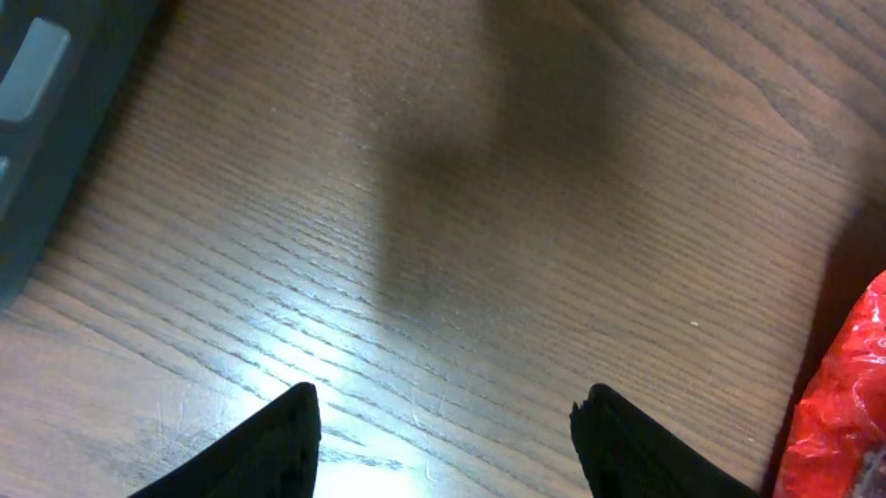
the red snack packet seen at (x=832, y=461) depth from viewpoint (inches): 6.8
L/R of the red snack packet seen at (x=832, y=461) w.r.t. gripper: right
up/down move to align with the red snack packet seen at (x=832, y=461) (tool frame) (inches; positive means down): +3.1
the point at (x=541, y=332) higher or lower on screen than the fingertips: higher
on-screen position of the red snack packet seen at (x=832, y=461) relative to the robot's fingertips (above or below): below
